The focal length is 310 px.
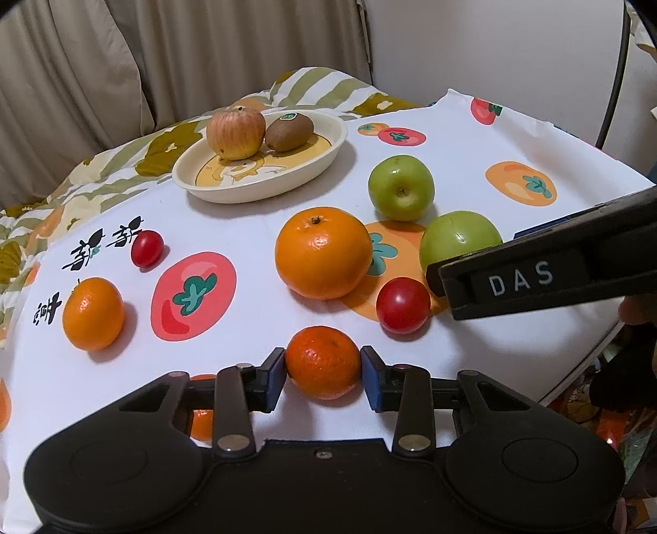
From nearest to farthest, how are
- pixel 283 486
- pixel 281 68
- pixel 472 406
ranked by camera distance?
pixel 283 486
pixel 472 406
pixel 281 68

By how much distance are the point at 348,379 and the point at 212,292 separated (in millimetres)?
130

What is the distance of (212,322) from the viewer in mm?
199

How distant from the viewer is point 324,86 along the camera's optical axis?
93.1 centimetres

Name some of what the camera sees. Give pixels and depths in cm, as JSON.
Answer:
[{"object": "cherry tomato", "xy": [402, 304], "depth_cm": 16.4}, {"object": "small mandarin", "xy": [322, 360], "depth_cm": 13.3}]

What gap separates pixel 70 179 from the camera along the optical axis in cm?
94.5

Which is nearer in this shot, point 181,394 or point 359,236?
point 181,394

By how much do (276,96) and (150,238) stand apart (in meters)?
1.07

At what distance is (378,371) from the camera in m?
0.11

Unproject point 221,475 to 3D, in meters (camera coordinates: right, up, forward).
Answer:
(-0.020, -0.038, 0.050)

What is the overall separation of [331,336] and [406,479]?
0.09 metres

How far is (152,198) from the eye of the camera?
333mm

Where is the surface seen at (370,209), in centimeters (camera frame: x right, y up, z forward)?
(3.9, 6.4, 25.3)

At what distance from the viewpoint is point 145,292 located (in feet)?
0.74

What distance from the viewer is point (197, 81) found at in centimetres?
102.5

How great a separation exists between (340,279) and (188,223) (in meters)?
0.19

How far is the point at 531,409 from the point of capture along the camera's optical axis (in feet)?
0.21

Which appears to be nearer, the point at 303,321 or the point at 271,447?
the point at 271,447
